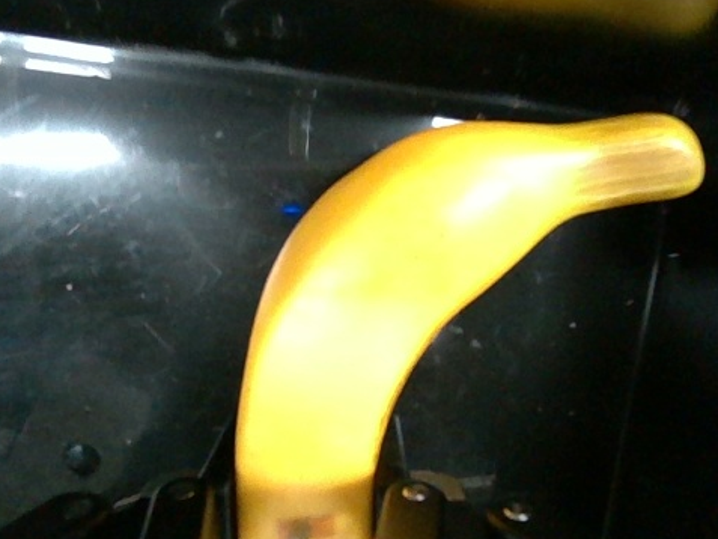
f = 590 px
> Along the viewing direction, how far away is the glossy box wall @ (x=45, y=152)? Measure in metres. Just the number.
0.144
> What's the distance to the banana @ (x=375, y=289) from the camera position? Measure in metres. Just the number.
0.118
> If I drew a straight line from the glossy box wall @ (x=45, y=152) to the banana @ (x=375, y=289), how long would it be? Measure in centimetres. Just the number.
9.2
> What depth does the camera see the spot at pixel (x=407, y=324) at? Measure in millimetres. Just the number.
120
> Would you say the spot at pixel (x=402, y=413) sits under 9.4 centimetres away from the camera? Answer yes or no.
No.
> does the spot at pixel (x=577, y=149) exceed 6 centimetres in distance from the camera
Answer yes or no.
Yes.
